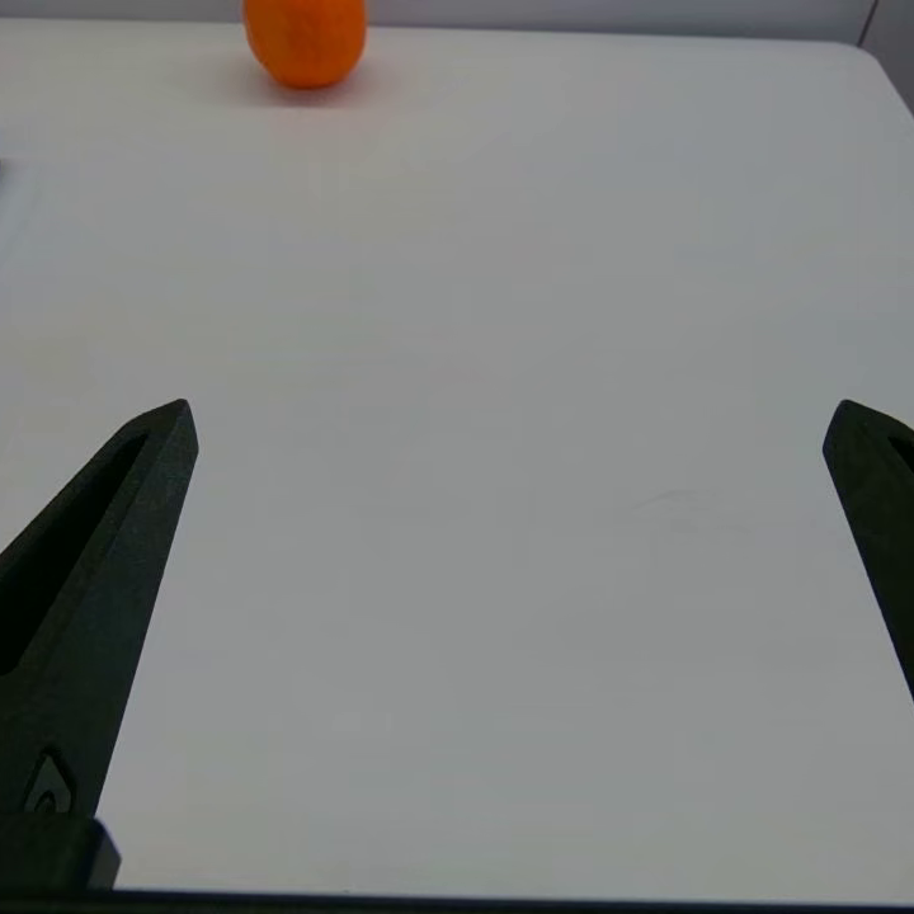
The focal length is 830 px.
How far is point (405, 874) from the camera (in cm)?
23.9
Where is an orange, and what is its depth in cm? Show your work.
Pixel: (305, 39)
Edge pixels: (249, 45), (364, 45)
Size in the image = 364 - 249 = 115 px
Real size: about 7.6 cm
Depth = focal length * real size / size in the image = 830 * 7.6 / 115 = 54.9 cm
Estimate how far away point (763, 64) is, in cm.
60.6
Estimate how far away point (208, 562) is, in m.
0.309
